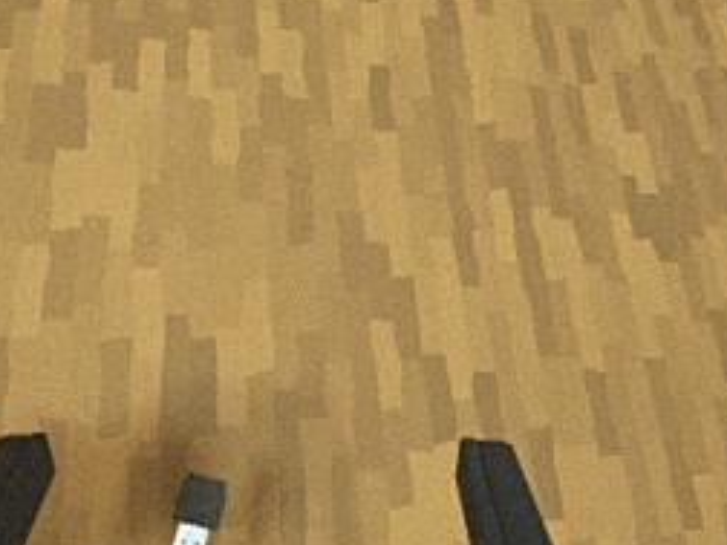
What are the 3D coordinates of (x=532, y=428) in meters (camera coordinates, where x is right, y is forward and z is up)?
(0.080, 0.339, -0.073)

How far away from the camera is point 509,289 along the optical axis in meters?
0.355

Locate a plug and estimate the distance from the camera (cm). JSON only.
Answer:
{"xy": [197, 514], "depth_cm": 27.2}

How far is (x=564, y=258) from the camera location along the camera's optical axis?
37.1 cm

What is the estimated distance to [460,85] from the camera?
0.382m

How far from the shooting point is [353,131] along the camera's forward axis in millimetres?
352

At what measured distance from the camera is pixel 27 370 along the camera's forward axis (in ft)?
0.895

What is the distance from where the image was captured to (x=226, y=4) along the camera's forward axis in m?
0.348

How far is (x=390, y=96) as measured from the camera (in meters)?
0.365

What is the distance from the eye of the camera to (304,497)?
0.971ft
